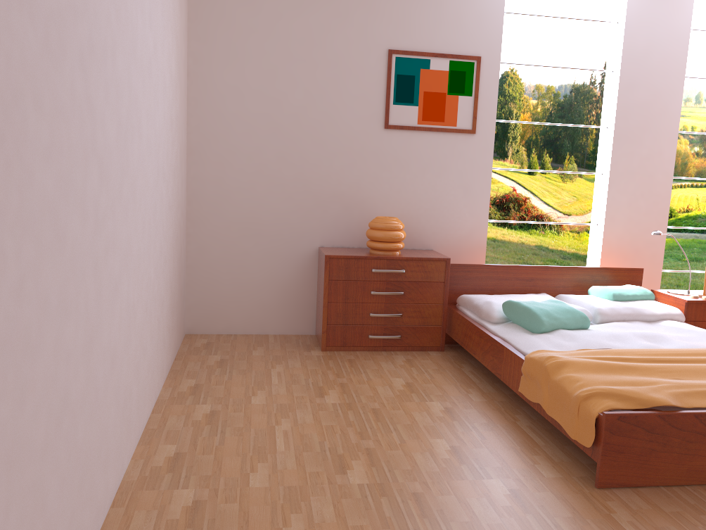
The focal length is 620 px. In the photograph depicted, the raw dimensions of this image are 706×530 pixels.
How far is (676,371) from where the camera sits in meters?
2.73

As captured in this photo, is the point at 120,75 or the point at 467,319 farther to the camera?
the point at 467,319

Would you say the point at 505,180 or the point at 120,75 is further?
the point at 505,180

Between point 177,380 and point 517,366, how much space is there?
176cm

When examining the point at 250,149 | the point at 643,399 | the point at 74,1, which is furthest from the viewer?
the point at 250,149

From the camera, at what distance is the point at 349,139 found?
4.21m

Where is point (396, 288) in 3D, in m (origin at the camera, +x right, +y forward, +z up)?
(0.28, 3.99, -0.15)

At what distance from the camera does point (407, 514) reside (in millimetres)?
2098

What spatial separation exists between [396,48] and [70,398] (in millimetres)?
3293

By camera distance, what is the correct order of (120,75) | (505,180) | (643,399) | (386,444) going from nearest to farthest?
1. (120,75)
2. (643,399)
3. (386,444)
4. (505,180)

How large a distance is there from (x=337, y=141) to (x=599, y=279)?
2057 millimetres

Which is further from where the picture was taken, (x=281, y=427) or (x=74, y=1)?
(x=281, y=427)

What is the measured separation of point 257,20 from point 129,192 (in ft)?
7.17

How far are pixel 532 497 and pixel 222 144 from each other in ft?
9.45

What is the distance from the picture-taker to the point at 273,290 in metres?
4.28

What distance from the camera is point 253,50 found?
4.03m

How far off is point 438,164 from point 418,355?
1.33m

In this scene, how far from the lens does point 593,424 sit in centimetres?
234

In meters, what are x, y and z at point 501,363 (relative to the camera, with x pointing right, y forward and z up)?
(0.78, 3.26, -0.52)

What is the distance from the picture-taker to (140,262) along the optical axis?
2506 millimetres

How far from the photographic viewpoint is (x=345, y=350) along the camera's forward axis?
4.00 m

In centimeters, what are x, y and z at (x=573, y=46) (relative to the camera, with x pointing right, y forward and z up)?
(227, 642, 225)

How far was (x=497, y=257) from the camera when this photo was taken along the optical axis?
22.0 feet
